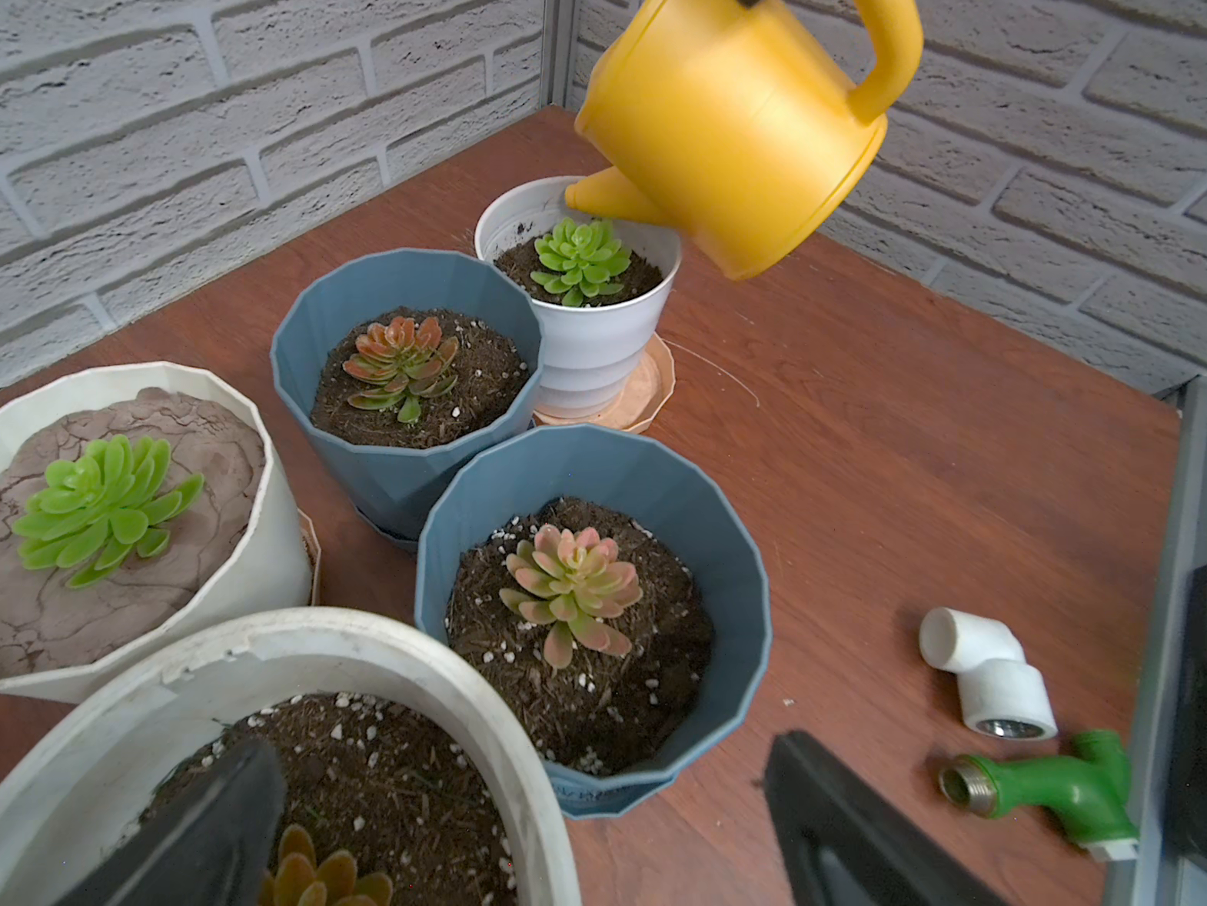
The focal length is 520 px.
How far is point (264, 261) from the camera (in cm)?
49.1
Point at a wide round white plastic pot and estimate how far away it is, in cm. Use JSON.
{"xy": [64, 807], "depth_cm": 15.2}
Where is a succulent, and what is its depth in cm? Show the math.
Pixel: (101, 513)
Opposite edges: (84, 452), (127, 554)
Size in pixels = √((127 - 84)² + (554 - 452)²) = 111 px
Actual size ≈ 4.4 cm
Distance from the camera = focal length × actual size / size in pixels = 520 × 4.4 / 111 = 20.6 cm
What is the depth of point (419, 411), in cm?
28.3
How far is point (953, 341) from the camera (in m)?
0.474
